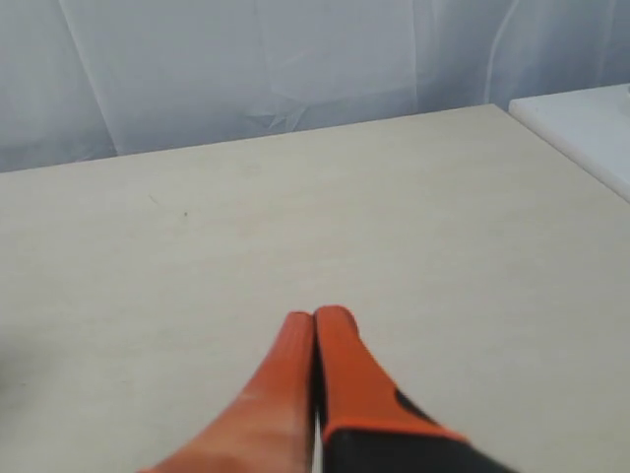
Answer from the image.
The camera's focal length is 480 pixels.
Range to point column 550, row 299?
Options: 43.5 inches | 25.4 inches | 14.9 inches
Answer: 14.9 inches
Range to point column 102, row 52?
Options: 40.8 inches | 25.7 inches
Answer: 25.7 inches
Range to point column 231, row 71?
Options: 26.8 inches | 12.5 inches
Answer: 26.8 inches
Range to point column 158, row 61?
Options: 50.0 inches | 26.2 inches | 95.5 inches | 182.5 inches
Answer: 26.2 inches
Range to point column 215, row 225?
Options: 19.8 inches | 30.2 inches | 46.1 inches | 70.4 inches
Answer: 19.8 inches
